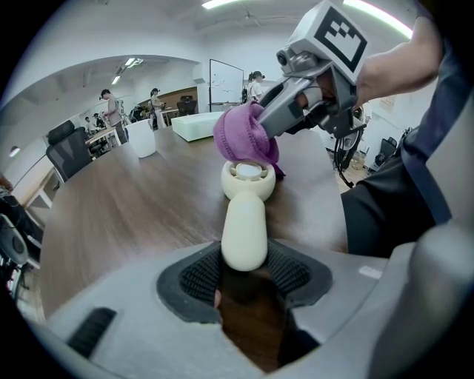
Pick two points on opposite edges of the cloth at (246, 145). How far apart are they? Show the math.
Physical size ≈ 5.8 cm
Edges: (222, 155), (268, 137)
Size in the image = √((268 − 222)² + (155 − 137)²) = 49 px
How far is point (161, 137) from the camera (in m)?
0.379
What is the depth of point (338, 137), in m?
0.120
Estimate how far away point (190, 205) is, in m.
0.144
